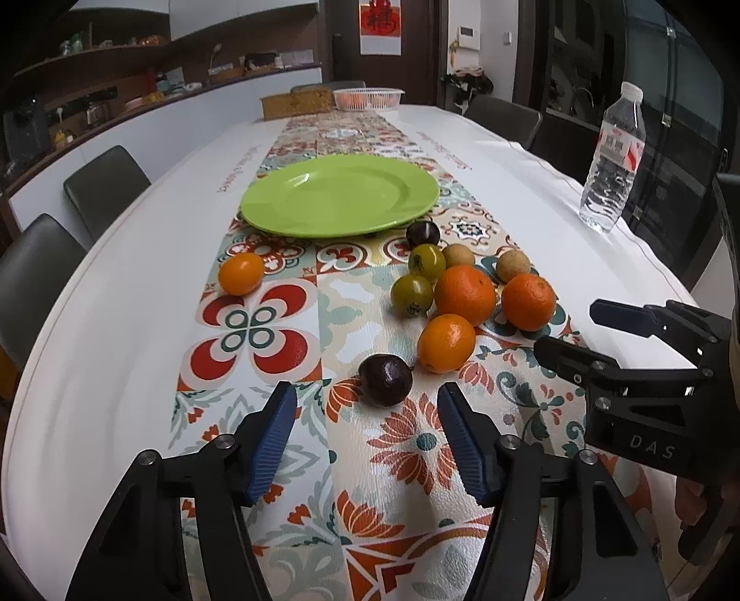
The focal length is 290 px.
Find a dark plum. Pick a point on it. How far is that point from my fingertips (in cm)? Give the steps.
Where the fingertips would meet: pixel (366, 388), depth ≈ 13.1 cm
Dark plum: pixel (385, 380), depth ≈ 14.0 cm
Forward = object depth − fingertip depth = 14.0 − 13.1 = 0.9 cm
Right of the fingertips ≈ 1.0 cm
Down from the fingertips ≈ -0.1 cm
Distance = √(forward² + right² + down²) = √(0.9² + 1.0² + (-0.1)²) = 1.3 cm
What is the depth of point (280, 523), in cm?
10.6
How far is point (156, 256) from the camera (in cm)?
26.0
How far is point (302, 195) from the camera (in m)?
0.313
